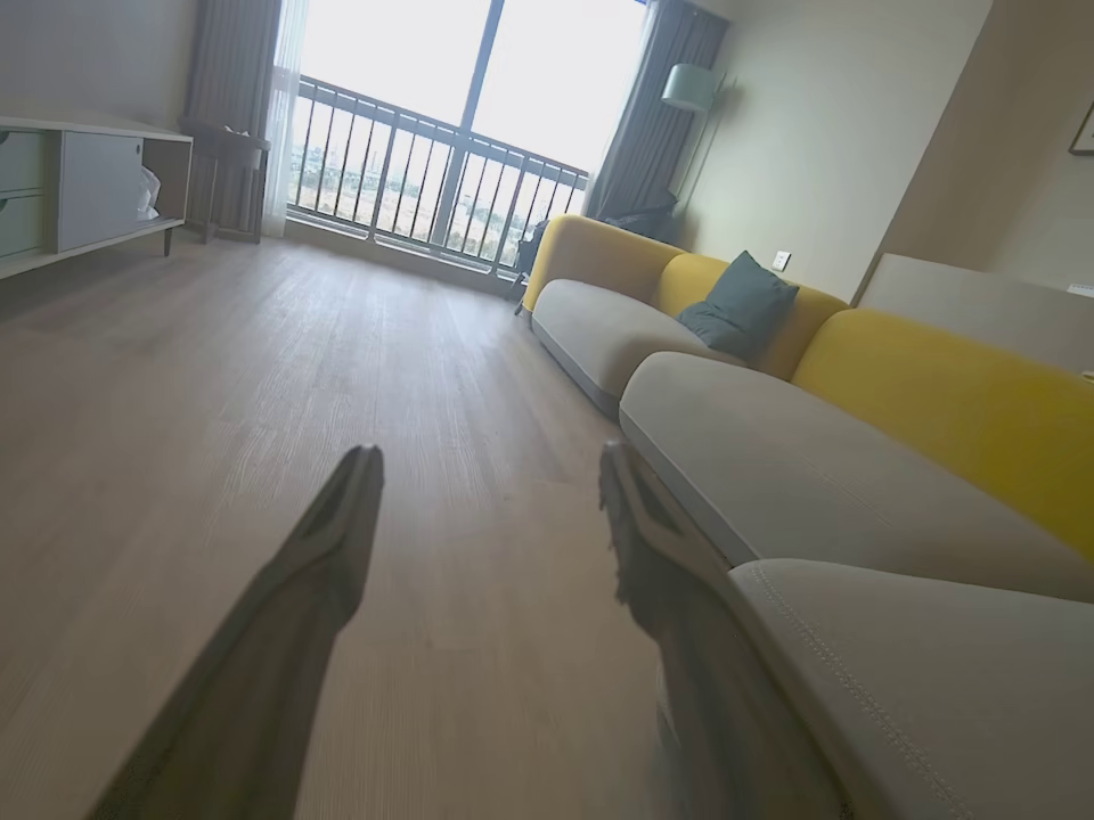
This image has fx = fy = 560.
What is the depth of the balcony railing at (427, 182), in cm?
336.0
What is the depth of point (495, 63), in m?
3.259
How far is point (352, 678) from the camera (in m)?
0.731
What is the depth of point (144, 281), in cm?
191.0
